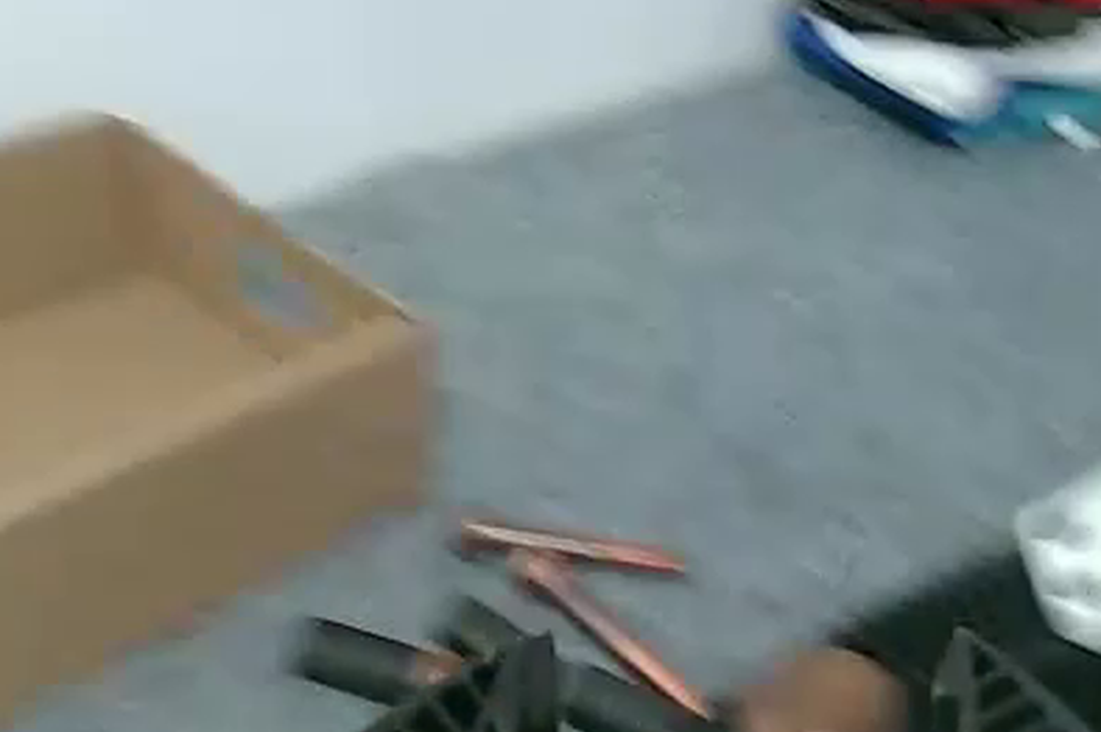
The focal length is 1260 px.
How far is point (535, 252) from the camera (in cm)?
55.5
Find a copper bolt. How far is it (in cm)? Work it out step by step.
Position in the image: (543, 574)
Opposite edges: (518, 552), (680, 706)
Apparent span = √((680 − 518)² + (706 − 552)²) = 224 px
Actual span ≈ 7.0 cm
Distance from the camera = focal length × actual span ÷ apparent span = 1260 × 7.0 ÷ 224 = 39.4 cm
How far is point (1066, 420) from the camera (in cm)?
49.0
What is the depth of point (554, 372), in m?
0.489
